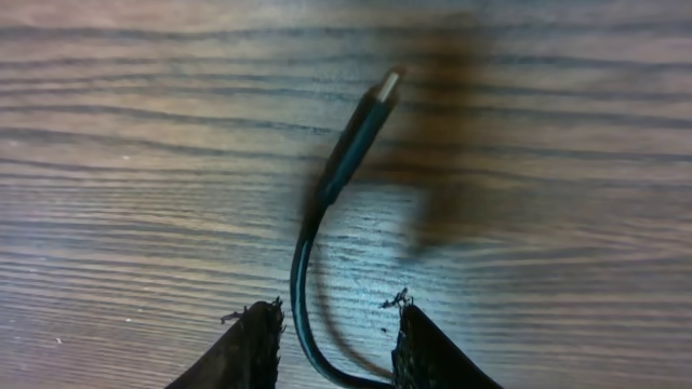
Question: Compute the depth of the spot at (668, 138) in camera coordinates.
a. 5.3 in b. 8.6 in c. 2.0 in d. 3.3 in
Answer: d

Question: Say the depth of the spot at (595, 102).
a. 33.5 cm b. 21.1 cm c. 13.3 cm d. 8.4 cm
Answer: d

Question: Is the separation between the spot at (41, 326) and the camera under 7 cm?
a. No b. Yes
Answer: a

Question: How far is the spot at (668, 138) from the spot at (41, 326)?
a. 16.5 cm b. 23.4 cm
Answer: b

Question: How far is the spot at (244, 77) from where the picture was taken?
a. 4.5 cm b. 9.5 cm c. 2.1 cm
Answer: b

